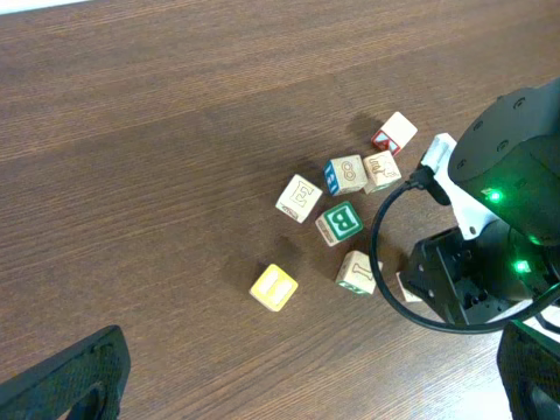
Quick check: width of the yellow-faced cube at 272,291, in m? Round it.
0.03 m
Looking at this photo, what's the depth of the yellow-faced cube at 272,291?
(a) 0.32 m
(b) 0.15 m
a
